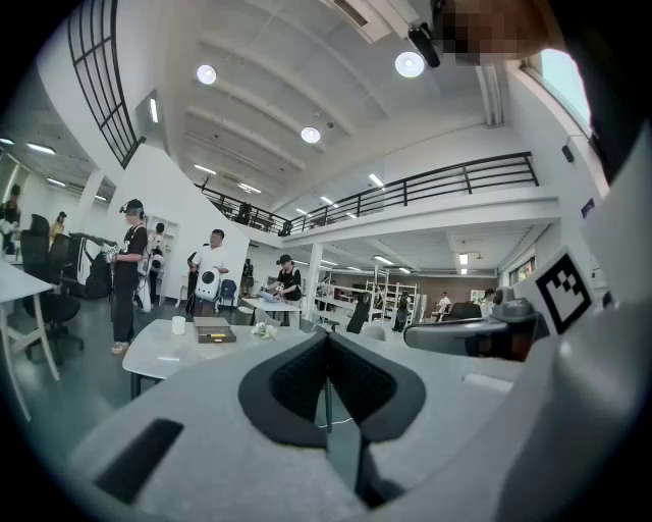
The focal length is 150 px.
Q1. At what distance from the camera does the spot at x=185, y=302 appear?
(a) 2.65 m
(b) 1.61 m
A1. (a) 2.65 m

Q2. Say the depth of the spot at x=429, y=216.
(a) 4.36 m
(b) 7.39 m
(c) 2.57 m
(d) 12.55 m
A2. (c) 2.57 m

Q3. how far away is the spot at x=319, y=151 from the camera in this shot
(a) 11.53 m
(b) 5.88 m
A3. (b) 5.88 m

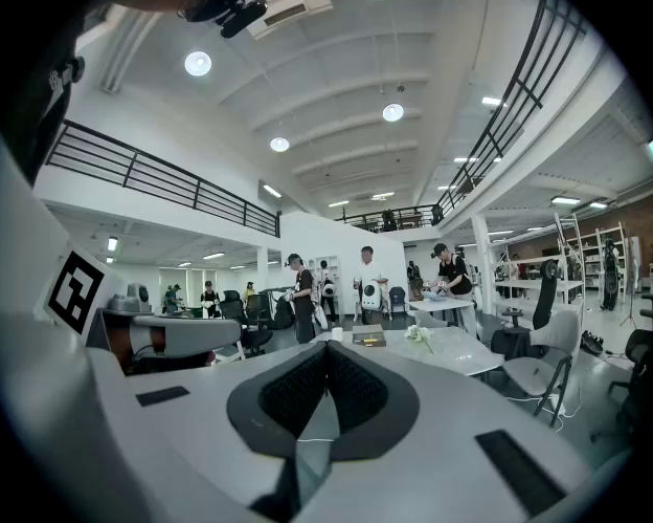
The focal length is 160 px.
Q4. At what distance from the camera does the box located at x=368, y=338 appear?
(a) 1.71 m
(b) 0.73 m
(c) 1.12 m
A4. (c) 1.12 m

Q5. Say the depth of the spot at x=449, y=179.
(a) 54.60 m
(b) 6.54 m
(c) 26.91 m
(d) 13.26 m
A5. (b) 6.54 m

Q6. how far away is the spot at x=327, y=239 from the camera in this shot
(a) 3.48 m
(b) 4.90 m
A6. (b) 4.90 m

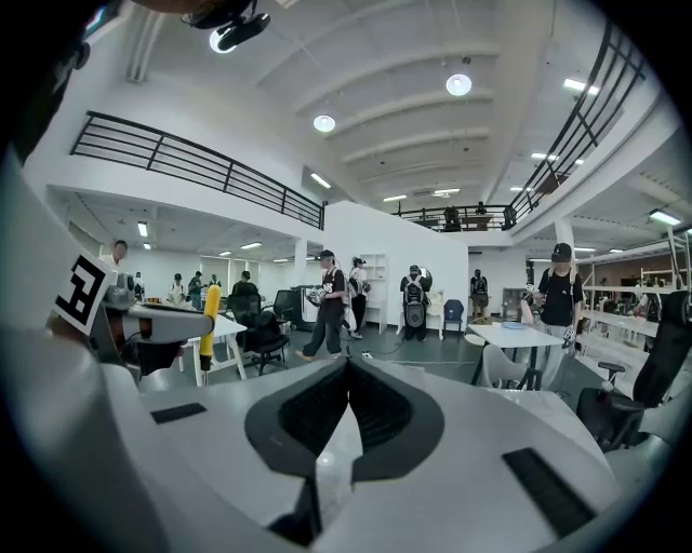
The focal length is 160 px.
Q7. At what distance from the camera does the spot at x=343, y=247 appear?
(a) 4.59 m
(b) 8.01 m
(c) 13.97 m
(d) 2.63 m
A7. (a) 4.59 m

Q8. Say the depth of the spot at x=201, y=268.
(a) 5.96 m
(b) 9.17 m
(c) 2.52 m
(d) 3.88 m
A8. (a) 5.96 m

Q9. how far away is the spot at x=437, y=278 from the camera in this shot
(a) 0.93 m
(b) 6.97 m
(c) 1.82 m
(d) 3.56 m
A9. (d) 3.56 m

